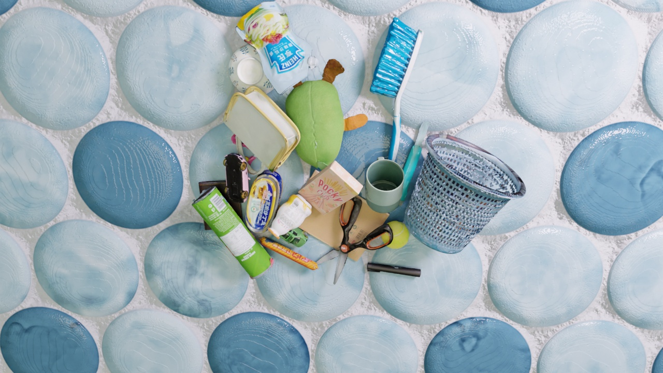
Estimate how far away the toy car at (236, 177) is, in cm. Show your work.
Opposite edges: (234, 152), (240, 203)
True span across the view ≈ 11.6 cm
Span in pixels = sqrt((240 - 234)^2 + (203 - 152)^2) = 51 px
Focal length ≈ 480 px
Depth = focal length * true span / span in pixels = 480 * 11.6 / 51 = 109.2 cm
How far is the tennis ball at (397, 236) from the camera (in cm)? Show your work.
Opposite edges: (395, 220), (395, 249)
True span across the view ≈ 6.7 cm
Span in pixels = 249 - 220 = 29 px
Depth = focal length * true span / span in pixels = 480 * 6.7 / 29 = 110.9 cm
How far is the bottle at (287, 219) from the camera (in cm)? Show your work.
Opposite edges: (305, 199), (272, 234)
True span across the view ≈ 11.0 cm
Span in pixels = sqrt((305 - 272)^2 + (234 - 199)^2) = 48 px
Depth = focal length * true span / span in pixels = 480 * 11.0 / 48 = 110.0 cm
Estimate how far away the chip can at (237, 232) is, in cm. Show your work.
Opposite edges: (201, 192), (263, 272)
True span across the view ≈ 23.8 cm
Span in pixels = sqrt((263 - 201)^2 + (272 - 192)^2) = 101 px
Depth = focal length * true span / span in pixels = 480 * 23.8 / 101 = 113.1 cm
